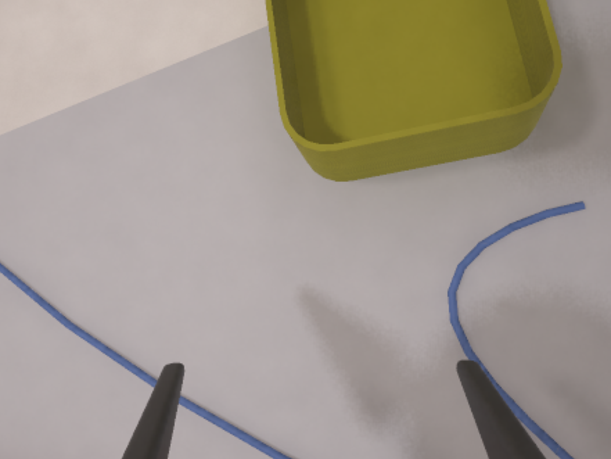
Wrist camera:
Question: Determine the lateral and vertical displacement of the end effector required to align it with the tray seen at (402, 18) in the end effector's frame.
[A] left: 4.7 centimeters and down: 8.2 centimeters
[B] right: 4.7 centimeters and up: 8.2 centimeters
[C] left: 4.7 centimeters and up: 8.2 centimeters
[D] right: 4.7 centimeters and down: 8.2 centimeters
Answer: B

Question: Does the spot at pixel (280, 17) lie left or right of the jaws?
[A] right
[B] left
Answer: B

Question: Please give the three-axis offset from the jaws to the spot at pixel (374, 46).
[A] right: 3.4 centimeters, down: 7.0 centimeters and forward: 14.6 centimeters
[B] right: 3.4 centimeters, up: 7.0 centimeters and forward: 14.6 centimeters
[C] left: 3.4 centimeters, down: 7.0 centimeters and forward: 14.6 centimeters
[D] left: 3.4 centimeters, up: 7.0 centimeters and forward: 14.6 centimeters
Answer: B

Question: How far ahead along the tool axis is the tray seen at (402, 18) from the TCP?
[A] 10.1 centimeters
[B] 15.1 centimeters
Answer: B

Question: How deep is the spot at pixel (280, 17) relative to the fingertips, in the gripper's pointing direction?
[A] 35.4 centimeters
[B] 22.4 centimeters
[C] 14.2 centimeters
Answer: C

